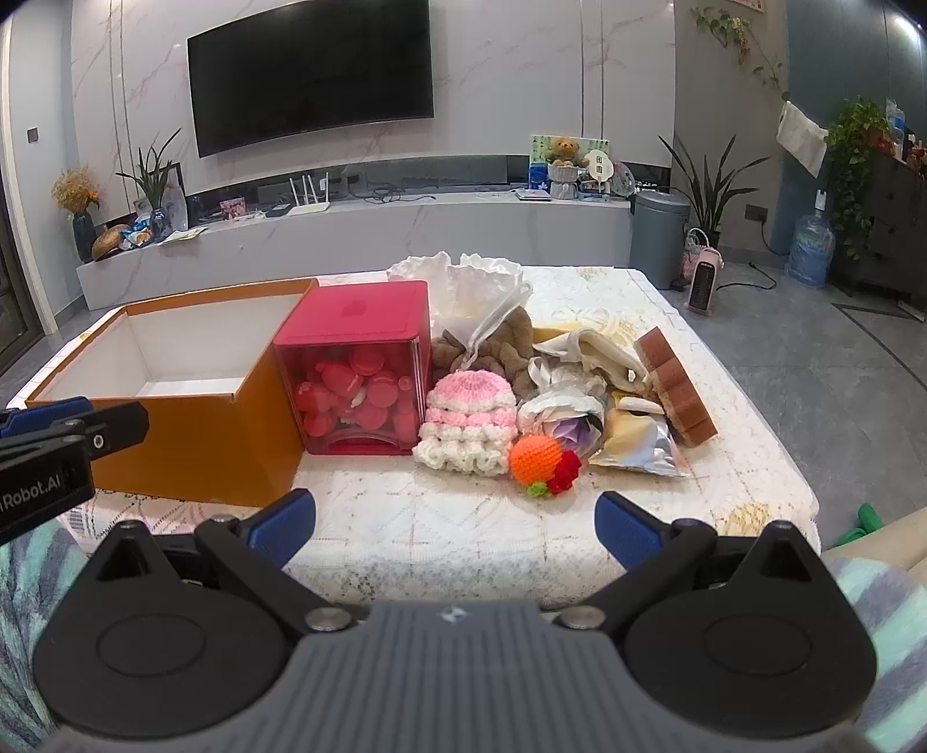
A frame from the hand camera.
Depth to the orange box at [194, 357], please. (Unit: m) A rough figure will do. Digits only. 0.46
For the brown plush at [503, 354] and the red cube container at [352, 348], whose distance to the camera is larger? brown plush
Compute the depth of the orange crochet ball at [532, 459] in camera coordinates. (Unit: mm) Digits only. 319
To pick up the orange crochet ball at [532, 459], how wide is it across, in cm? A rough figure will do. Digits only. 4
